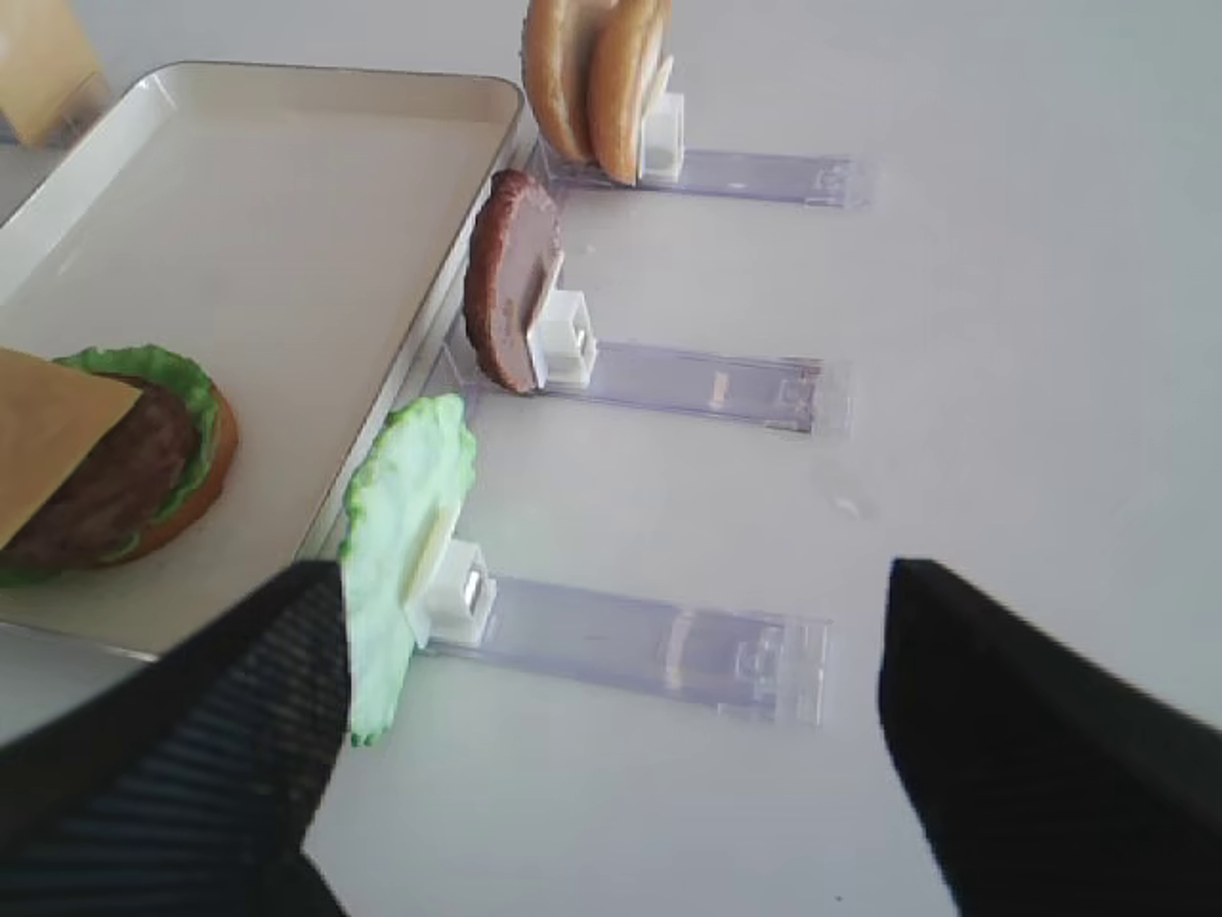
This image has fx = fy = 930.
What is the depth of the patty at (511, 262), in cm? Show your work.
True size ≈ 8.1 cm
Edge pixels: (491, 376), (527, 175)
Apparent size = √((527 - 491)² + (376 - 175)²) = 204 px
Depth = focal length · true size / apparent size = 930 · 8.1 / 204 = 36.9 cm
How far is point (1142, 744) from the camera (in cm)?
7.6
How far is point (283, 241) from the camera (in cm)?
50.5
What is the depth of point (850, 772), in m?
0.311
